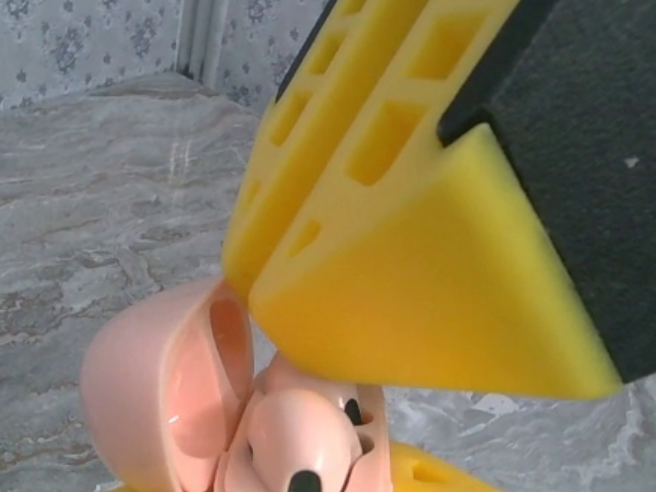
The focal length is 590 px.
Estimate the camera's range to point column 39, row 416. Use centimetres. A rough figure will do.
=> 31 centimeters
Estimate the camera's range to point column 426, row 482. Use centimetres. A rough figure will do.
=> 8 centimeters
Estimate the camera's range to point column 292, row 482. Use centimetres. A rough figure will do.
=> 6 centimeters
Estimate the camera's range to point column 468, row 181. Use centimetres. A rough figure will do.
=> 5 centimeters
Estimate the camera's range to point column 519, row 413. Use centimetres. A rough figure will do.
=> 41 centimeters
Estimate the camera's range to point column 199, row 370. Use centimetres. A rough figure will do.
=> 7 centimeters
